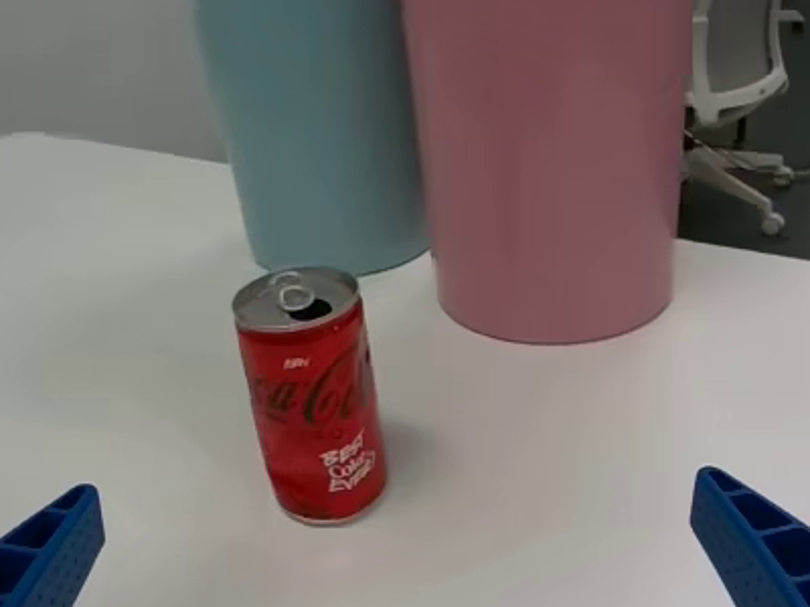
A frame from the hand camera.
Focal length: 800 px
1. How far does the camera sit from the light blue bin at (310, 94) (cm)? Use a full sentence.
The range from the camera to the light blue bin at (310, 94) is 49.8 cm.
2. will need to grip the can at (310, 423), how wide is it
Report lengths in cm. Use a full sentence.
To grasp the can at (310, 423), the gripper must open about 5.2 cm.
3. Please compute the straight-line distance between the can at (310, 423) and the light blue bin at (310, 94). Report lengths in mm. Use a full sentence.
The actual distance between the can at (310, 423) and the light blue bin at (310, 94) is close to 248 mm.
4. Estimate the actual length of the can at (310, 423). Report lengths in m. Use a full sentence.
Tip to tip, the can at (310, 423) measures about 0.111 m.
